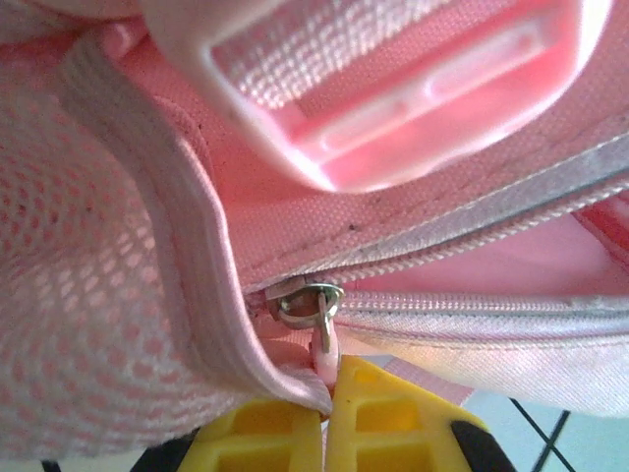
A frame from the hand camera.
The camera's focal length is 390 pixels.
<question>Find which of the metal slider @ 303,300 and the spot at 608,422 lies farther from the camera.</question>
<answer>The spot at 608,422.</answer>
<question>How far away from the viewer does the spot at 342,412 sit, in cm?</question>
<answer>Around 6.7 cm.</answer>
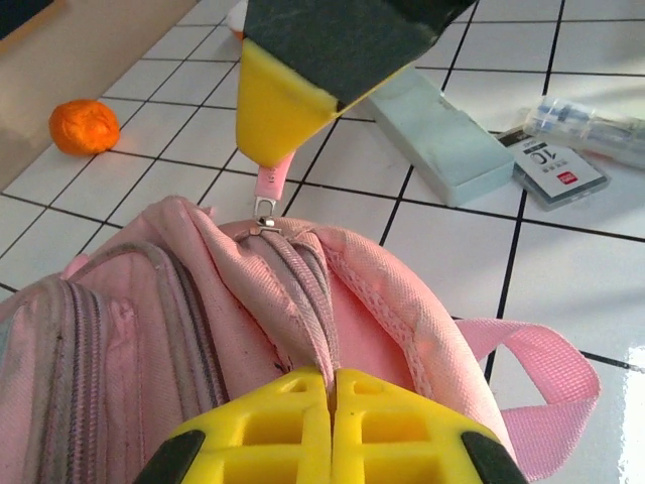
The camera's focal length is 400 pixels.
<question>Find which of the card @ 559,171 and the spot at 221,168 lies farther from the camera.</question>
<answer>The spot at 221,168.</answer>
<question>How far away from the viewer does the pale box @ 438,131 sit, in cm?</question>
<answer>Around 36.4 cm.</answer>
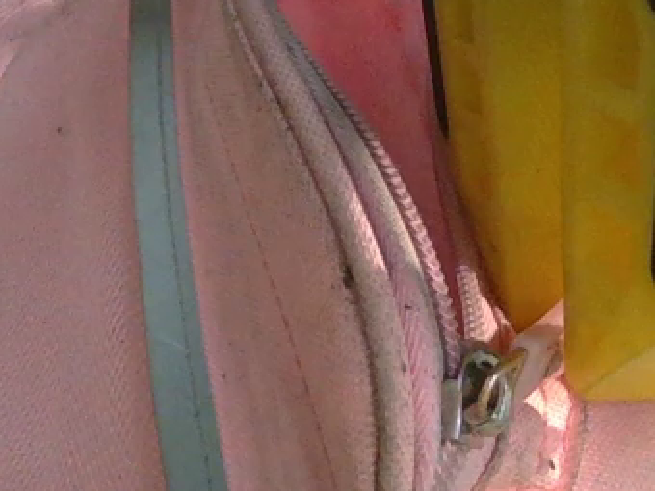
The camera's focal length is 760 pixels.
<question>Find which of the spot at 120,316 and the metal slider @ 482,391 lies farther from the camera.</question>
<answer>The spot at 120,316.</answer>
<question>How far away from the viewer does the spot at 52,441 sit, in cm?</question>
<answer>Around 13.5 cm.</answer>
